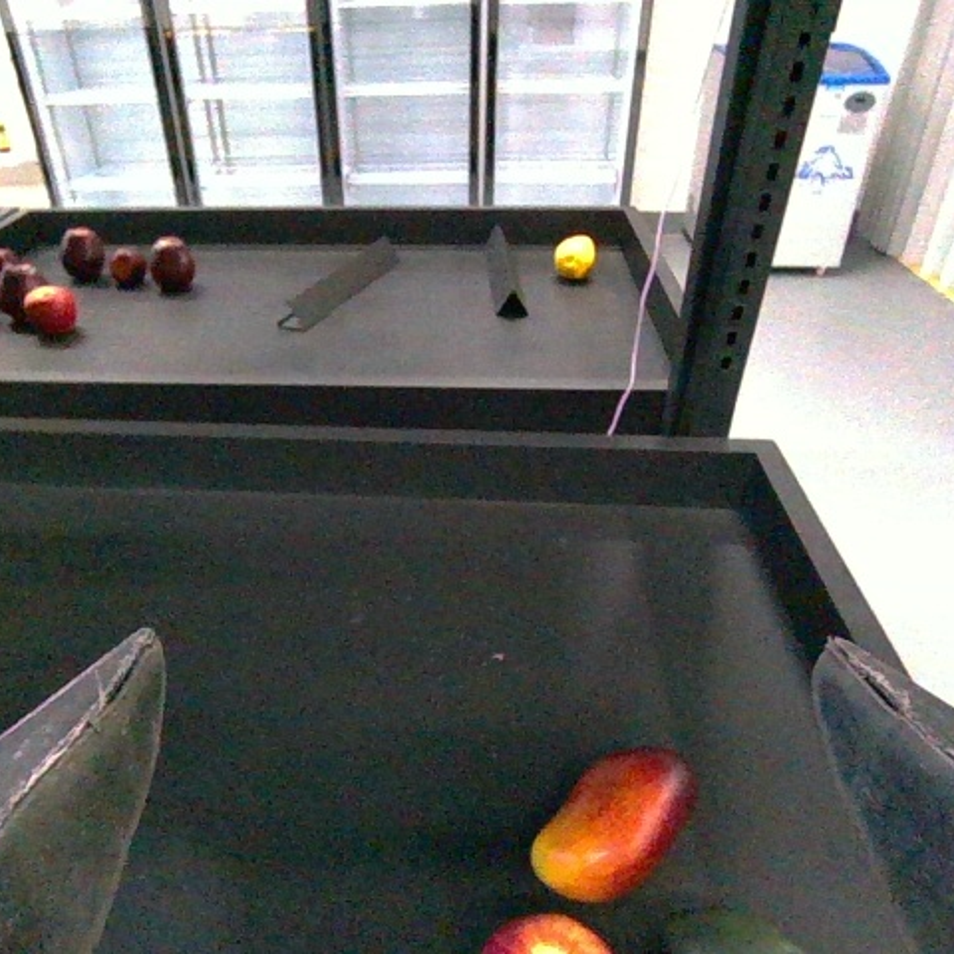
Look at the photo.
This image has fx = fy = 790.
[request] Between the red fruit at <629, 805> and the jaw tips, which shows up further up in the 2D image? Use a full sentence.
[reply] The jaw tips are further up in the 2D image.
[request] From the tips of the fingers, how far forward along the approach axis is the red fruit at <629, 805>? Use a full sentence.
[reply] Along the tool axis, the red fruit at <629, 805> sits beyond the tool tip by 23.5 cm.
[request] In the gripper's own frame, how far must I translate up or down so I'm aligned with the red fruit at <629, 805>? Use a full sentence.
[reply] The TCP, moving up or down in gripper coordinates to center on the red fruit at <629, 805>, needs to go 32.9 cm down.
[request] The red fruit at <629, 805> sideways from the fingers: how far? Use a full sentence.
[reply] The off-center distance of the red fruit at <629, 805> from the gripper centerline is 11.3 cm to the right.
